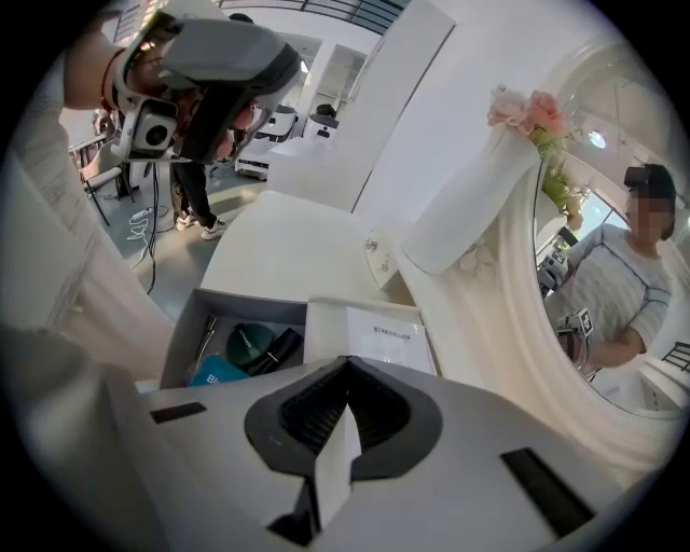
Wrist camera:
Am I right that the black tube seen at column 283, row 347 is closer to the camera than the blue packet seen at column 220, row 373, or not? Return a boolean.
false
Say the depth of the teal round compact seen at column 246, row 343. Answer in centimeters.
14.8
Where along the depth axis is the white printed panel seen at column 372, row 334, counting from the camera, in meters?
0.150
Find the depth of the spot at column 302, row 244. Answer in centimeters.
32.1
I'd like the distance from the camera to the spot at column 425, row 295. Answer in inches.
8.6
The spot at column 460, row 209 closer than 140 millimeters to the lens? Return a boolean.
false
